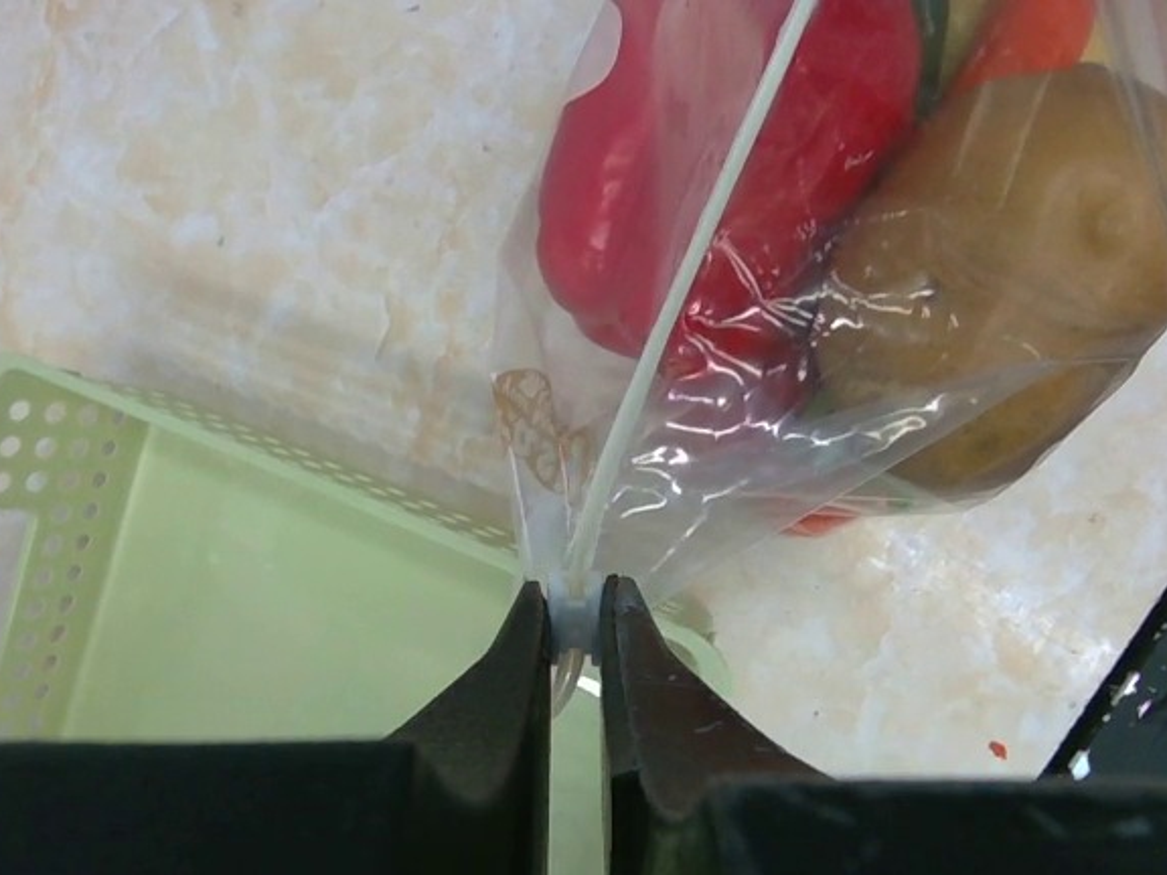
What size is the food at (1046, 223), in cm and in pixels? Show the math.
True span ~ 7.2 cm
Opposite edges: (911, 394), (1151, 91)
Span in pixels = sqrt((1151 - 911)**2 + (394 - 91)**2) = 387 px
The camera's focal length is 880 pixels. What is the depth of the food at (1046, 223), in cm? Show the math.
Depth = focal length * true span / span in pixels = 880 * 7.2 / 387 = 16.4 cm
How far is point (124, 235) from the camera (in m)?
0.398
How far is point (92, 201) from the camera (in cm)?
40.2
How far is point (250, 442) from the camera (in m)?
0.336
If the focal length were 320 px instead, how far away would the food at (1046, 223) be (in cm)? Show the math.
Depth = focal length * true span / span in pixels = 320 * 7.2 / 387 = 6.0 cm
